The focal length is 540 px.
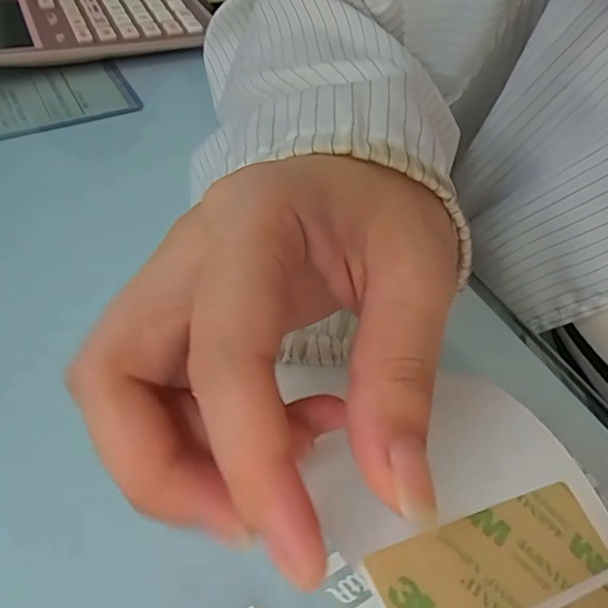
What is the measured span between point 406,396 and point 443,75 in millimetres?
211

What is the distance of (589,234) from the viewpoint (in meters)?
0.241

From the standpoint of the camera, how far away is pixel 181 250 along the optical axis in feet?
0.447

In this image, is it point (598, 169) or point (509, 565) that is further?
point (598, 169)

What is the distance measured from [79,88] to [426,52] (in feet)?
0.710

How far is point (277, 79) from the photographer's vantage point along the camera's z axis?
0.702ft

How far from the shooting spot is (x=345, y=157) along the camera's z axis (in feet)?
0.470

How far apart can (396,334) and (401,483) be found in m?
0.033

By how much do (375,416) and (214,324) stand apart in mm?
39

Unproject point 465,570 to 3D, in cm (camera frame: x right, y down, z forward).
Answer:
(3.2, 5.3, 11.3)

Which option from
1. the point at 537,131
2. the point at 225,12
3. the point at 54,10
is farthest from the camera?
the point at 54,10

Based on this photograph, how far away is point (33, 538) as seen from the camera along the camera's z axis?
17.4cm

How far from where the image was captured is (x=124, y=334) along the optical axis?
0.124m

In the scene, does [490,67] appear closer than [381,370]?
No

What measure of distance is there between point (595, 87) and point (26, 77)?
32.5 centimetres

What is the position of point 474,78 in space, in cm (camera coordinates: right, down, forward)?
(8.6, -11.5, 27.5)

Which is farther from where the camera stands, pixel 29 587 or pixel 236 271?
pixel 29 587

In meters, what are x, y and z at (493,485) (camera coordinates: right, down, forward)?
(0.052, 0.050, 0.157)

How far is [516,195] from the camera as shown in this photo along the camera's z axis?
0.268 m

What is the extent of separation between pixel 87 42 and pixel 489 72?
0.252m

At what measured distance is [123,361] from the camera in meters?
0.121

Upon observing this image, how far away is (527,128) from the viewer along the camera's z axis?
0.253 meters

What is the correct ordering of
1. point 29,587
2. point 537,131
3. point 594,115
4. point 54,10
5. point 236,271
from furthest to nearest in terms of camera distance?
1. point 54,10
2. point 537,131
3. point 594,115
4. point 29,587
5. point 236,271
